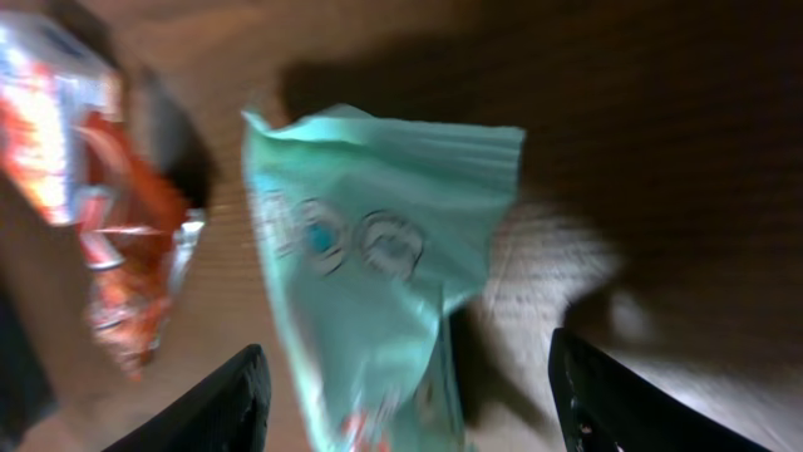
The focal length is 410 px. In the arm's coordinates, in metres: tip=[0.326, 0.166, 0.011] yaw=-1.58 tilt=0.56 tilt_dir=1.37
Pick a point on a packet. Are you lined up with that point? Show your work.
Packet: at (59, 83)
Going straight down, the gripper lands at: (397, 373)
Error right in the picture ≈ -0.144 m
Error up in the picture ≈ 0.065 m
Picture right, in the arm's axes = (cos(yaw), sin(yaw)) = (cos(-1.58), sin(-1.58)) = (-0.009, -1.000)
Picture up, in the arm's axes = (-sin(yaw), cos(yaw)) = (1.000, -0.009)
Move = error right × picture right + error up × picture up = -0.144 × (-0.009, -1.000) + 0.065 × (1.000, -0.009) = (0.066, 0.143) m
Goal = tip + move = (0.326, 0.166) + (0.066, 0.143) = (0.392, 0.309) m
Length of the move = √(0.066² + 0.143²) = 0.157 m
Lined up (within 0.02 m)? 0.157 ≥ 0.02, so no
